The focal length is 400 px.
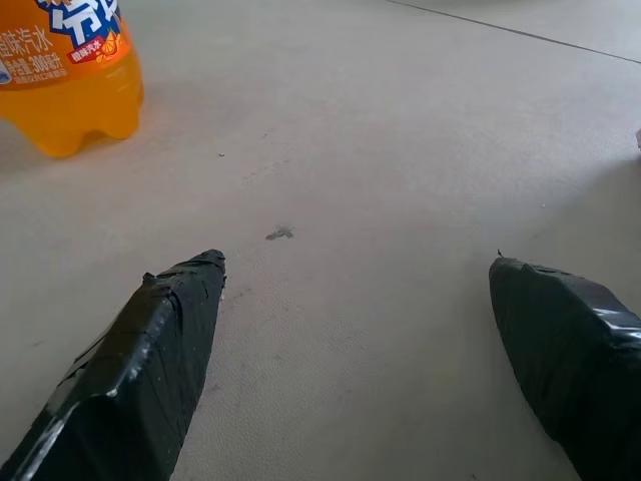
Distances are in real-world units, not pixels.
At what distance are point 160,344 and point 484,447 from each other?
6.6 centimetres

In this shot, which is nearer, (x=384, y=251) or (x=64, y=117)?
(x=384, y=251)

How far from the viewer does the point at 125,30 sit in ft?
0.529

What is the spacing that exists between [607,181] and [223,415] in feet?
0.473

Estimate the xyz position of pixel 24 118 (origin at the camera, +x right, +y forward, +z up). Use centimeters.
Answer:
(-11.0, 14.9, 4.6)

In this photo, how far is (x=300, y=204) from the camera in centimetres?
13.4

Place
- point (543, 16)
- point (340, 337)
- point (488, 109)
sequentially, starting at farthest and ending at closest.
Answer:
point (543, 16) → point (488, 109) → point (340, 337)

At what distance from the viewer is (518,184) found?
0.136m

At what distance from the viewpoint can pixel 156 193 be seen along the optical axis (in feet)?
0.475

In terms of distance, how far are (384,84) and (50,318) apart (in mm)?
168

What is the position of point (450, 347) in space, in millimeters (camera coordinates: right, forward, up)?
(33, 96, -26)

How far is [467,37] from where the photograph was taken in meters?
0.229

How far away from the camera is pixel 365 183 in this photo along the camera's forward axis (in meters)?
0.140

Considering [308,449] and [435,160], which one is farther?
[435,160]

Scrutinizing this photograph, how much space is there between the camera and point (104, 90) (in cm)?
15.3

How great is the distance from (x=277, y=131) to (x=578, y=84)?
14.2cm

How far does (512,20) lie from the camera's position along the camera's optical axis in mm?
243

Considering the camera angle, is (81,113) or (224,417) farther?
(81,113)

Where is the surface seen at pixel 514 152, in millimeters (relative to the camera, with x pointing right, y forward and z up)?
(75, 148, 33)

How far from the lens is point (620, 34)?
0.217m

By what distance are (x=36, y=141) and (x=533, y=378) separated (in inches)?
7.43

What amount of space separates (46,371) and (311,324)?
6.5 cm

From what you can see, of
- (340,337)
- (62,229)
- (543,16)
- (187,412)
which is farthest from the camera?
(543,16)
